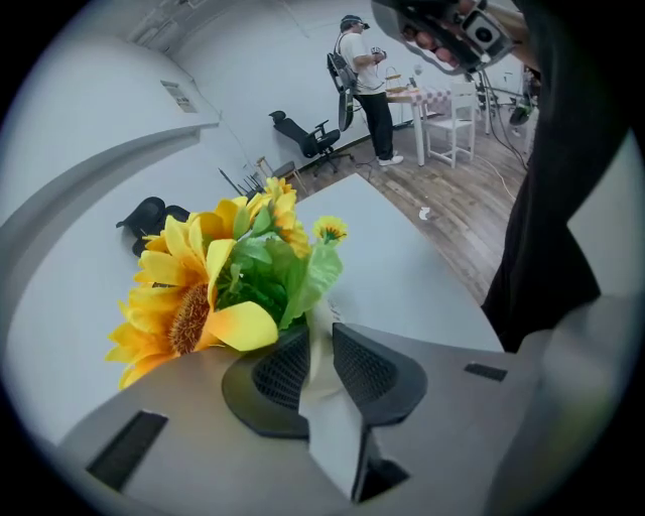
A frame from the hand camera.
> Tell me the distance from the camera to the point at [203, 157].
45.5 inches.
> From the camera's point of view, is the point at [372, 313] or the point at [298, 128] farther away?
The point at [298, 128].
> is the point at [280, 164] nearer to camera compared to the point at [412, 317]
No.
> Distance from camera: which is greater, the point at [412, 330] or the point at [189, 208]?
The point at [189, 208].
